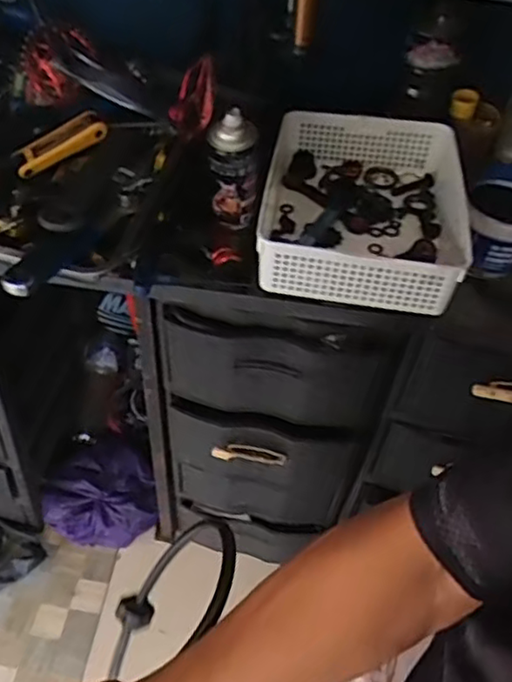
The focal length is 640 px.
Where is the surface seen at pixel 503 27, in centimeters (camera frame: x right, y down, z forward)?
(34.6, -44.1, 90.1)

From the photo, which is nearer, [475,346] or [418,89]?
[475,346]

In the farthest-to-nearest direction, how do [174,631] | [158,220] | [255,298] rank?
[174,631], [158,220], [255,298]

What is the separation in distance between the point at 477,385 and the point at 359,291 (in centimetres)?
24.4

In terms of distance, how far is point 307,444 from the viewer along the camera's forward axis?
3.340ft

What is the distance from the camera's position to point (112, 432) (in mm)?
1568

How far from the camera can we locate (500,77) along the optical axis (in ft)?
3.10

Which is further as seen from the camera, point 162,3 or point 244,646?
point 162,3

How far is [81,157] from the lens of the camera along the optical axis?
33.06 inches

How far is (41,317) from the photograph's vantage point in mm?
1457

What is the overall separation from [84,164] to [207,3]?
0.28 metres

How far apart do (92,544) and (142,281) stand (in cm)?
86.8

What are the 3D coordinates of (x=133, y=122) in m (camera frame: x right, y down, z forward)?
(-0.180, -0.321, 0.915)

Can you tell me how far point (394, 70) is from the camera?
0.89 m

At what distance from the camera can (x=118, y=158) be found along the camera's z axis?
86.6 cm

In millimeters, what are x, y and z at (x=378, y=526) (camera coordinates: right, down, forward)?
(73, 112, 395)

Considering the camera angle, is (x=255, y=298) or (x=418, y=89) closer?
(x=255, y=298)

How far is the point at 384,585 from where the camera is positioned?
38.9 cm

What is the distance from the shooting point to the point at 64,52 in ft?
2.86

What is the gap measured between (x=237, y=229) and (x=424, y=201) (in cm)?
27.2

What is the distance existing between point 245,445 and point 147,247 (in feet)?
1.25

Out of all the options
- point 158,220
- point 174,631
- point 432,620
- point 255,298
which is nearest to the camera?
point 432,620

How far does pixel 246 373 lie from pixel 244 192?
0.847 ft
